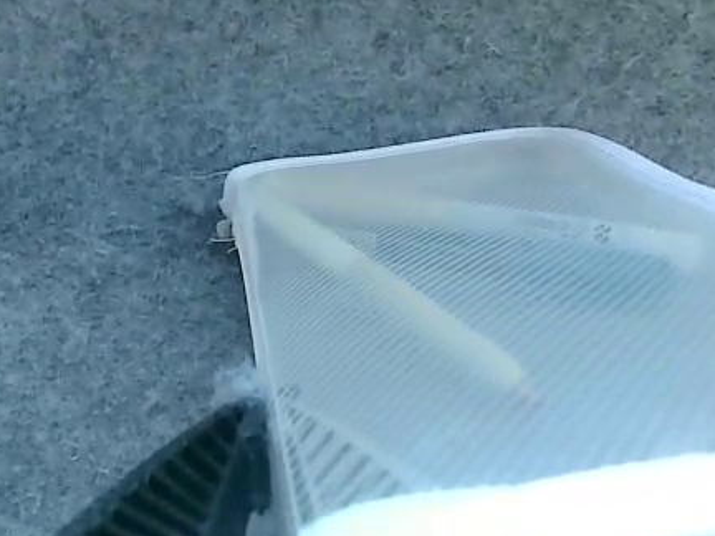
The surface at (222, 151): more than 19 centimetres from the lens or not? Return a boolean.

True

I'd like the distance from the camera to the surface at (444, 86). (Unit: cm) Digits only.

28.3

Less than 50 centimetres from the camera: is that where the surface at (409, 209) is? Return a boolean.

True

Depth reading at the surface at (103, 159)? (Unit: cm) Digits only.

27.2

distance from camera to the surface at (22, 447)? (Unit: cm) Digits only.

25.1

